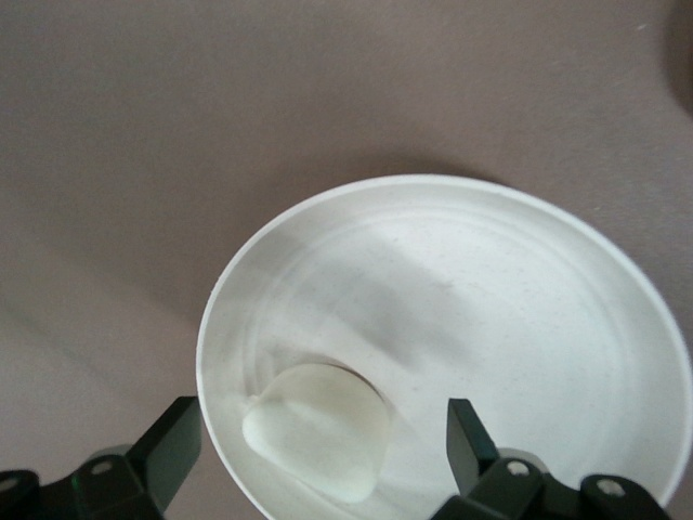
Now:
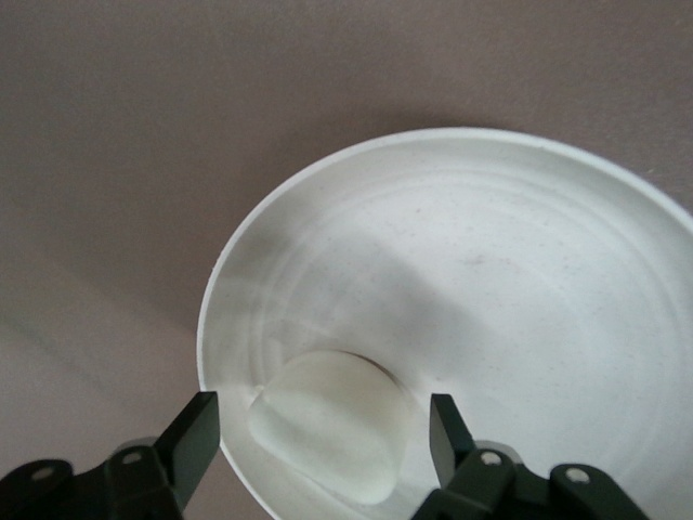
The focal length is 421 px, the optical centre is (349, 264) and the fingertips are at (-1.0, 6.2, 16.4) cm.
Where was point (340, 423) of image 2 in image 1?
[326, 430]
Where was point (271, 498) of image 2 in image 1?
[263, 498]
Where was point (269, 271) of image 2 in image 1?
[262, 292]
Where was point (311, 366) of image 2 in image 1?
[300, 378]
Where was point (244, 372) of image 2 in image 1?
[239, 383]
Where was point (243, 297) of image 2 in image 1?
[238, 316]
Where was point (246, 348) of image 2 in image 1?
[241, 361]
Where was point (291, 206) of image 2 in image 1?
[283, 235]
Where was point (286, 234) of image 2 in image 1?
[278, 260]
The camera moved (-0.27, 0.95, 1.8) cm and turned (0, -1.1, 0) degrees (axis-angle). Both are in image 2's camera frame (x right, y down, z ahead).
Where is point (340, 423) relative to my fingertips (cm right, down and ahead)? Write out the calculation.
In image 1: (326, 430)
Lens distortion: small
With the camera's turn undone = (326, 430) rotated by (0, 1.1, 0) degrees = (334, 430)
Disparity in y = 430 − 423 = 7 px, too small to triangulate
Depth by eye ≈ 15.9 cm
Right of the camera = (x − centre x) × depth ÷ focal length = (340 − 349) × 15.9 ÷ 421 = -0.3 cm
Down from the camera = (y − centre y) × depth ÷ focal length = (423 − 264) × 15.9 ÷ 421 = 6.0 cm
Offset = (right, down, depth) − fingertips = (-0.3, 6.0, 15.9) − (-1.0, 6.2, 16.4) = (0.7, -0.2, -0.5) cm
Between the fingers? yes
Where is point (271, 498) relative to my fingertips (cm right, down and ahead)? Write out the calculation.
In image 1: (263, 498)
Lens distortion: small
With the camera's turn undone = (263, 498) rotated by (0, 1.1, 0) degrees = (271, 497)
Disparity in y = 497 − 498 = -1 px, too small to triangulate
Depth by eye ≈ 19.3 cm
Right of the camera = (x − centre x) × depth ÷ focal length = (271 − 349) × 19.3 ÷ 421 = -3.6 cm
Down from the camera = (y − centre y) × depth ÷ focal length = (498 − 264) × 19.3 ÷ 421 = 10.7 cm
Offset = (right, down, depth) − fingertips = (-3.6, 10.7, 19.3) − (-1.0, 6.2, 16.4) = (-2.6, 4.5, 2.9) cm
Between the fingers? no
